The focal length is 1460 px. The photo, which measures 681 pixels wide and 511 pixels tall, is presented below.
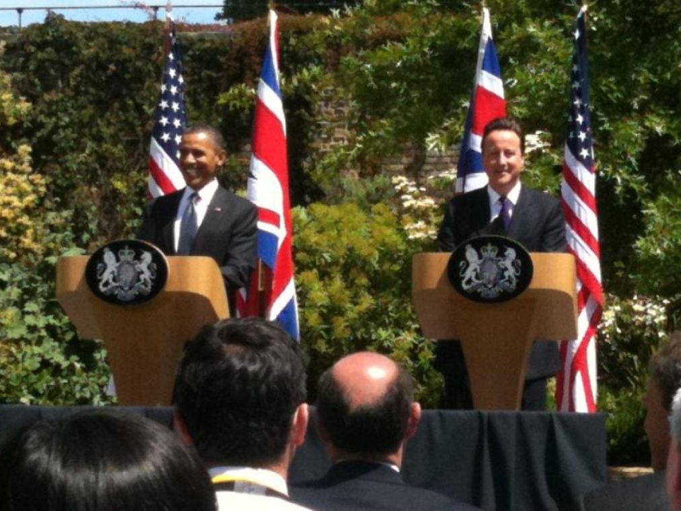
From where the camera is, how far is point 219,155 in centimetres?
660

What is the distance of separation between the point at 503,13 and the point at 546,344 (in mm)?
4807

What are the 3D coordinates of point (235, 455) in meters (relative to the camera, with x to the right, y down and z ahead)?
(-0.20, 0.38, 2.76)

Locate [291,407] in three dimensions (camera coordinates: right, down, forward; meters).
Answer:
(-0.10, 0.30, 2.89)

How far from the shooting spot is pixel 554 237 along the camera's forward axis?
629 centimetres

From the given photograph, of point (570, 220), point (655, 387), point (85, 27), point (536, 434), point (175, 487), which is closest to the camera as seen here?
point (175, 487)

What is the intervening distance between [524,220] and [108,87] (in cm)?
1114

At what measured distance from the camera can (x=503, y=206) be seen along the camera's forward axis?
6.24 meters

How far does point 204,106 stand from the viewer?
16514 mm

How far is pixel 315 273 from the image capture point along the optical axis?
455 inches

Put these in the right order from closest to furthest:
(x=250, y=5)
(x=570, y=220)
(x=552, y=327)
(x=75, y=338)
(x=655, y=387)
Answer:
(x=655, y=387) < (x=552, y=327) < (x=570, y=220) < (x=75, y=338) < (x=250, y=5)

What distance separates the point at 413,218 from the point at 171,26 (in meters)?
3.38

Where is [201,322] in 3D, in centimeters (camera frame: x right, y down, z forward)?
(-56, 27, 586)

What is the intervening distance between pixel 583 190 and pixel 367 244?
3.78 m

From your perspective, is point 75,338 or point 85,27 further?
point 85,27

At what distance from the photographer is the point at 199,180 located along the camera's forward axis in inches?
259

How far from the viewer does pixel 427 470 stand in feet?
16.2

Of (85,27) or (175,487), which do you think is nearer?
(175,487)

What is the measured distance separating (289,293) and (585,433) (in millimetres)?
3031

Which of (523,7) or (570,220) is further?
(523,7)

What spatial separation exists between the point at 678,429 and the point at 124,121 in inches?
593

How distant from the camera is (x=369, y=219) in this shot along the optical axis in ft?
40.0

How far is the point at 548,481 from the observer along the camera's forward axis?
15.9 ft
